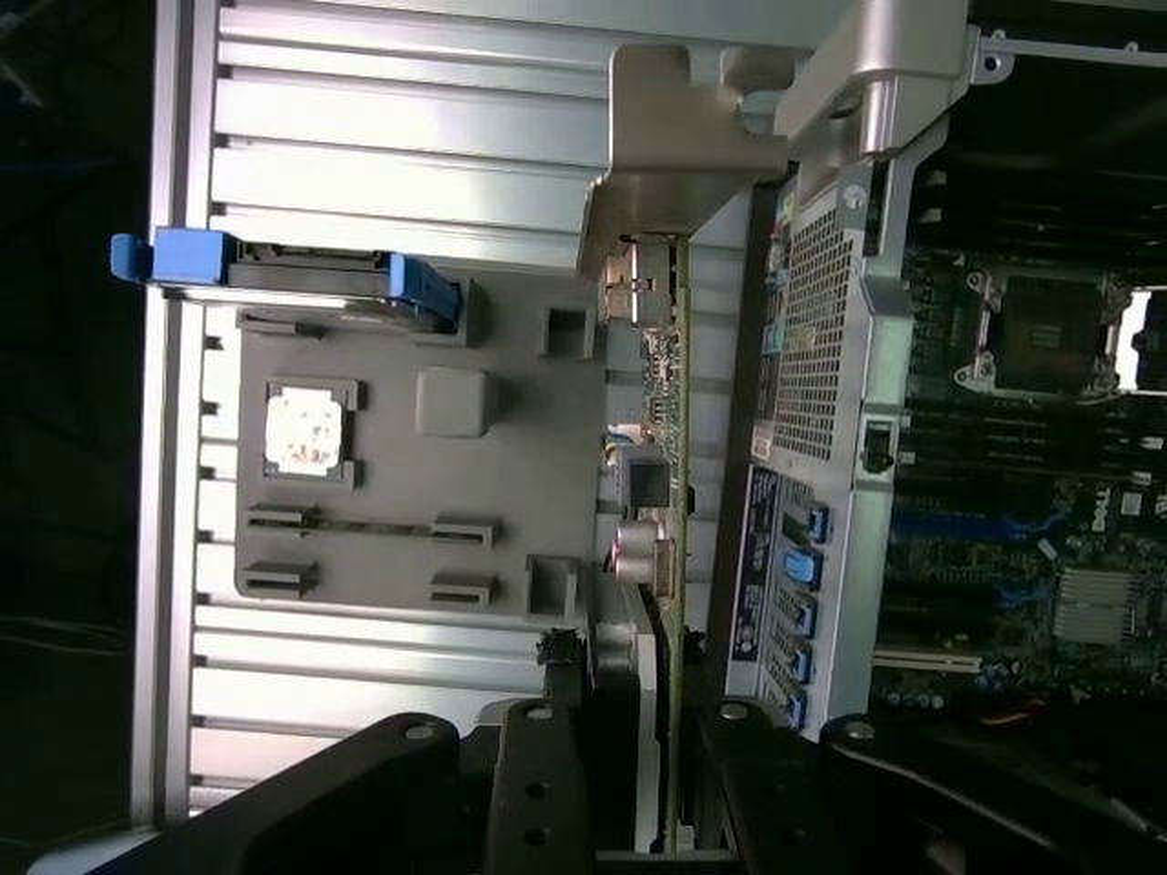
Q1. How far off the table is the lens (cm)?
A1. 43.2

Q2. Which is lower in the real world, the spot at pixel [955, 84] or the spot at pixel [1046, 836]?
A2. spot at pixel [955, 84]

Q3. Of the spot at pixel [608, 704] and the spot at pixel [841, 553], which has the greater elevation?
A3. spot at pixel [608, 704]

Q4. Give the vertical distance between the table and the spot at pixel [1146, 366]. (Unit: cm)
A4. 0.0

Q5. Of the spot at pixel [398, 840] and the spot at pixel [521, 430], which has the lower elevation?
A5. spot at pixel [521, 430]

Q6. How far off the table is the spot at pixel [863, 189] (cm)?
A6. 14.2

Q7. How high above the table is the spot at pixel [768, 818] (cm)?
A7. 35.5

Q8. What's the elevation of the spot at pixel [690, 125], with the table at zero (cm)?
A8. 33.4

